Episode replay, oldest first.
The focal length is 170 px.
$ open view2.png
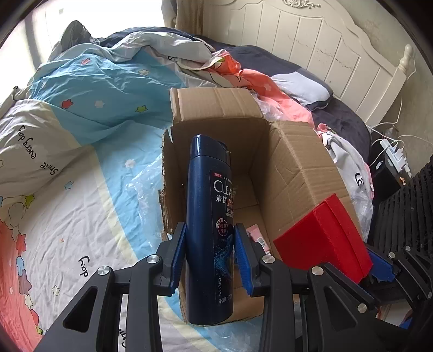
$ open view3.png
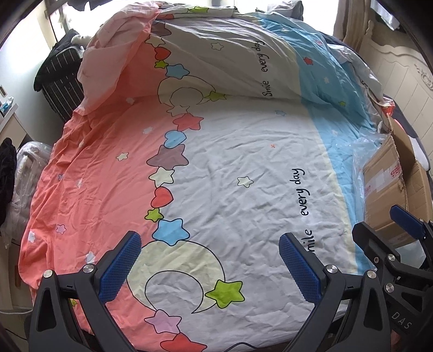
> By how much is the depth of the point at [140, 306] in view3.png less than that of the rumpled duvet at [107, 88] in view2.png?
11.4 cm
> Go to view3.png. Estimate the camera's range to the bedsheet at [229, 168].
36.5 cm
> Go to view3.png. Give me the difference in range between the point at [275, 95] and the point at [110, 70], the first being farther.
15.1 cm
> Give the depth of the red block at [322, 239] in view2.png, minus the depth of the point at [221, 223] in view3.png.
-21.1 cm
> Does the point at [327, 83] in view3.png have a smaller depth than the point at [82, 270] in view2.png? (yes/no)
no
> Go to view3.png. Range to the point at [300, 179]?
35.2 cm
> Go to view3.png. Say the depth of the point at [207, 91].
50.4 cm
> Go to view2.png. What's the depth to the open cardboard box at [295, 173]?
21.2 cm
